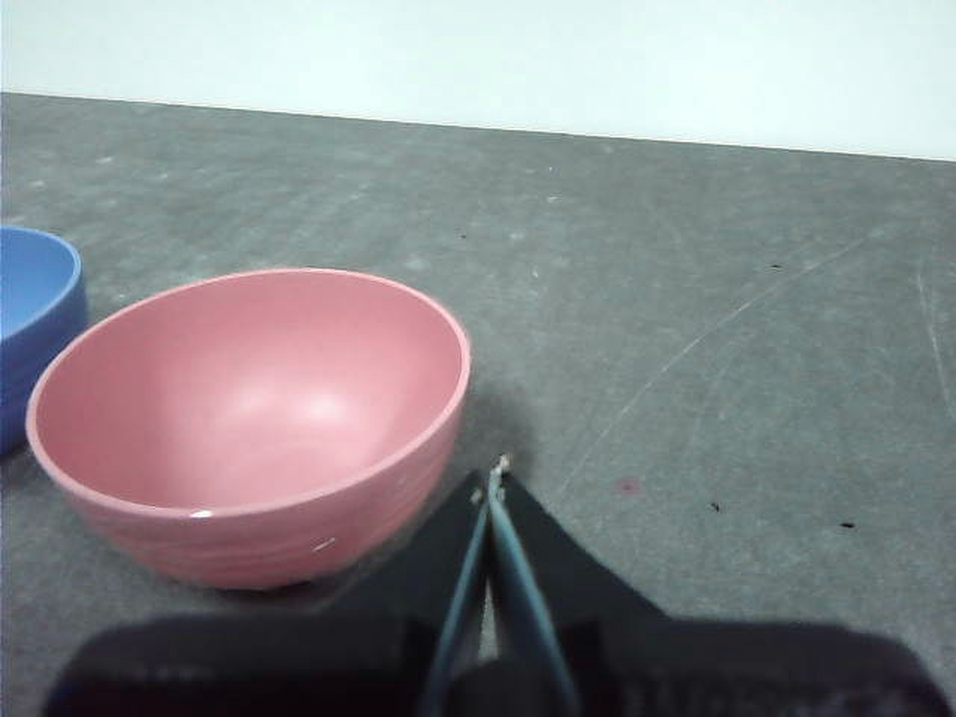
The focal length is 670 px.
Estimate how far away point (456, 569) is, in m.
0.090
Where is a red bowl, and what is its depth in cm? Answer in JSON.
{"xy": [253, 416], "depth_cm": 30.5}
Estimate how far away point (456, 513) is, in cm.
10.8
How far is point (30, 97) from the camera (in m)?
0.825
